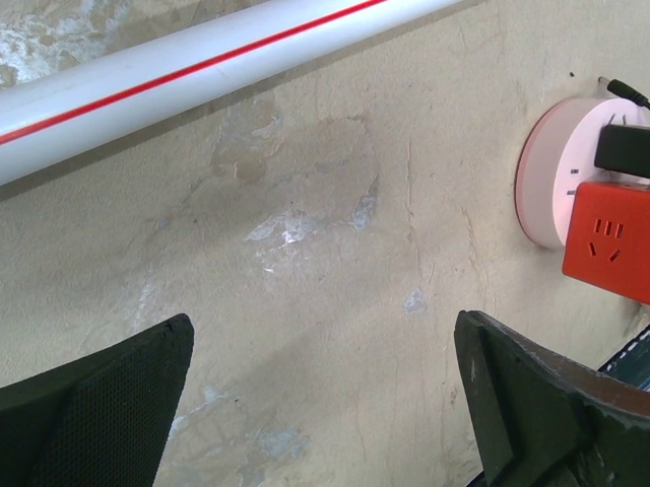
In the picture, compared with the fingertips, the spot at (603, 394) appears lower.
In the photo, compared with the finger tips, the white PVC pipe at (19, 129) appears higher.
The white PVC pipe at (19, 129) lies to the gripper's left.
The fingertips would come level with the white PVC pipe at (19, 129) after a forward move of 33 mm.
